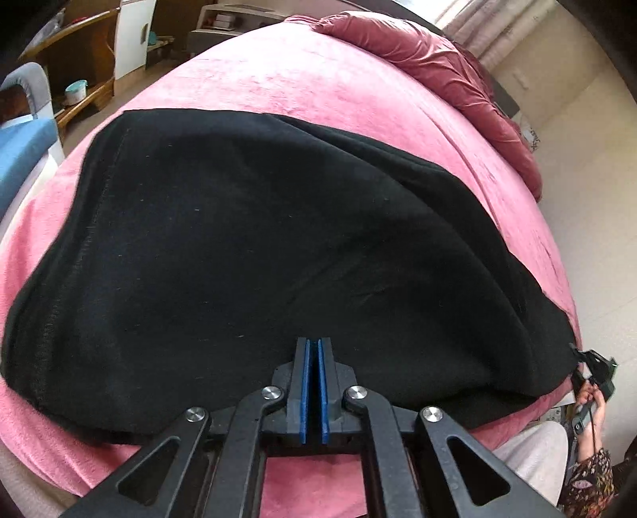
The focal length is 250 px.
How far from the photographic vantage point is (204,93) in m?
0.201

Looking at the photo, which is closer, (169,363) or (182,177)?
(169,363)

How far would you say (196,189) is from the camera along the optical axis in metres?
0.126

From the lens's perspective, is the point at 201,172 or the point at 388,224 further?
the point at 388,224

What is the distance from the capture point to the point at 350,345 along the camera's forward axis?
13.6 centimetres

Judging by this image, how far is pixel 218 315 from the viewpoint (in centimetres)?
11.9

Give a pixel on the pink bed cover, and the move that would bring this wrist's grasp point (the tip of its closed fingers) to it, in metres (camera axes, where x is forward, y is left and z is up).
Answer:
[319,79], offset (0.177, -0.009, 0.366)

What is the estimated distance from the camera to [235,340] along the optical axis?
4.64 inches

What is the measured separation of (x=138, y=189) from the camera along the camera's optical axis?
0.109 metres

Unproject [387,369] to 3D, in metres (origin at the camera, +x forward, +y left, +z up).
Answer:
(0.139, -0.045, -0.054)

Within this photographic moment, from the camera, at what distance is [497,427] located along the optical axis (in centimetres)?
17.5

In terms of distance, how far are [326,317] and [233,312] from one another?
2.00 inches

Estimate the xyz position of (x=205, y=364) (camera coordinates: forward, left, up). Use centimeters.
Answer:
(10.7, 5.3, -4.1)

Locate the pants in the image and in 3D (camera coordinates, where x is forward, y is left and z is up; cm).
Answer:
(254, 255), at (13.3, 3.3, 1.4)

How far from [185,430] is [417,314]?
155 millimetres

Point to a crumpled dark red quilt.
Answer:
(438, 67)

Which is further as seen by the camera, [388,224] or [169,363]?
[388,224]

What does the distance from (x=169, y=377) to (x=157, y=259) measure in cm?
5.9

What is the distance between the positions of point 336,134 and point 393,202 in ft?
0.286

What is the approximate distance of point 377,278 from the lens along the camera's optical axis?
0.520 feet
